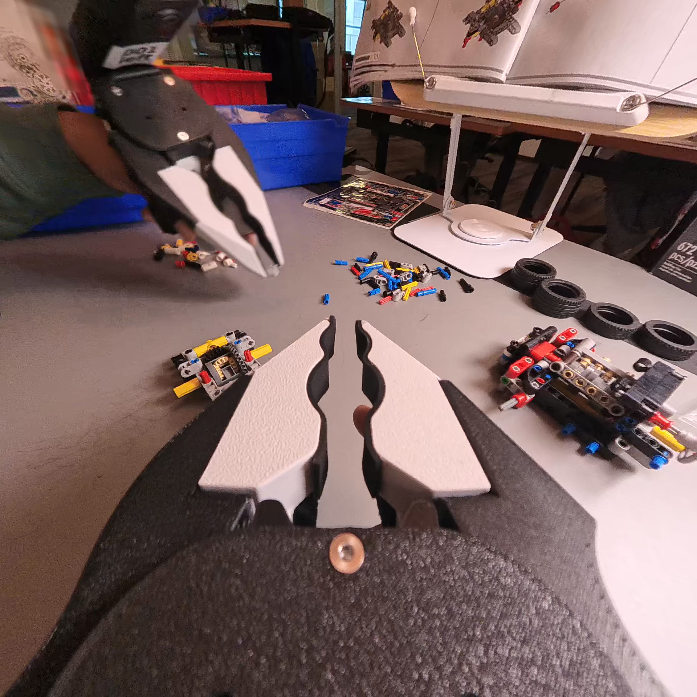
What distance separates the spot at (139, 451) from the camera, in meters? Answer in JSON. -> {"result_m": 0.186}
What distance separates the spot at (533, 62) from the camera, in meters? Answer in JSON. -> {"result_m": 0.278}
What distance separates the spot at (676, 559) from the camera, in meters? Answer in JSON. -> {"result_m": 0.156}
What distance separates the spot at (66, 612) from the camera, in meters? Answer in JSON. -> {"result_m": 0.049}
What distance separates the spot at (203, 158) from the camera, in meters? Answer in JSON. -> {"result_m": 0.245}
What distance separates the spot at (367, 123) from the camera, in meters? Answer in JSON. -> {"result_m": 1.975}
